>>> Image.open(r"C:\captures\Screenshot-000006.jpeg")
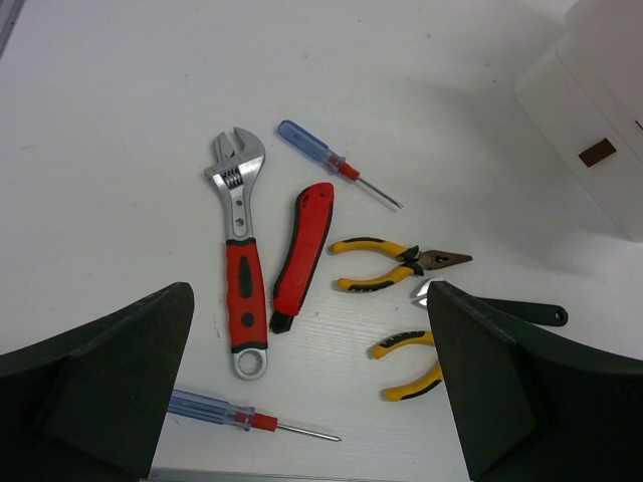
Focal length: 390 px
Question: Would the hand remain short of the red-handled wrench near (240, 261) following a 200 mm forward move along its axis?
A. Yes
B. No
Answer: B

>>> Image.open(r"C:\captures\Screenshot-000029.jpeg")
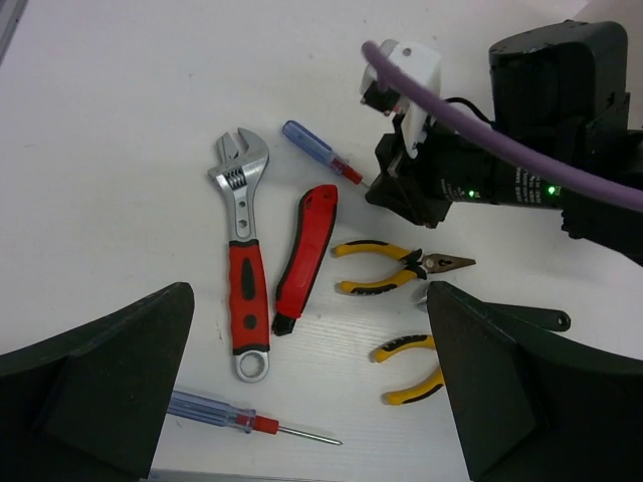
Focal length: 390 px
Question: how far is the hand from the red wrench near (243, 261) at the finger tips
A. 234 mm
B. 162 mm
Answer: A

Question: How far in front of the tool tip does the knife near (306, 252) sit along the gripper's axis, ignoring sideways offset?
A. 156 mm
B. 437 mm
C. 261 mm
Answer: A

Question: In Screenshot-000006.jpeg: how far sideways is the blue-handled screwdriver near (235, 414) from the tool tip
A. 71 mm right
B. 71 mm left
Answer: B

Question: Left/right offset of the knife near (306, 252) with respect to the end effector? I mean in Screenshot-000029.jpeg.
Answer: 11 mm left

